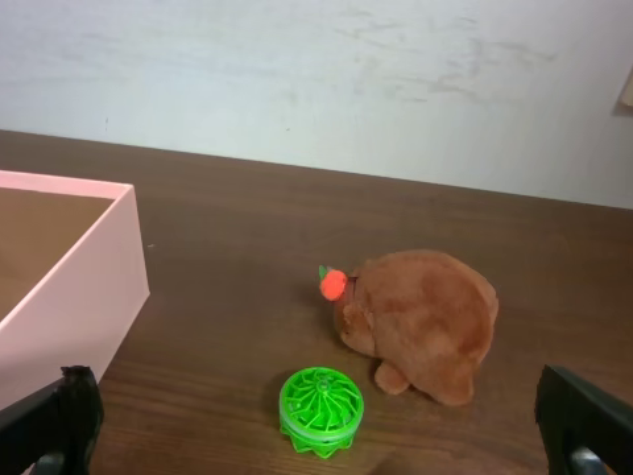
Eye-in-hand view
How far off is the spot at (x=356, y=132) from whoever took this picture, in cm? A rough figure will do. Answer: ~61 cm
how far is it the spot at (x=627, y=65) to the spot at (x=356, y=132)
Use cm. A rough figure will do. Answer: ~35 cm
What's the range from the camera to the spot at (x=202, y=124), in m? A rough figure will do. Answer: ~0.61 m
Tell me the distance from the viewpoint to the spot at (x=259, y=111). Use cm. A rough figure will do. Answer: ~60 cm
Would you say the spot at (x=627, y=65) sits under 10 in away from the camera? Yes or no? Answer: no
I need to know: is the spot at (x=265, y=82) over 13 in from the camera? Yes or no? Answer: yes
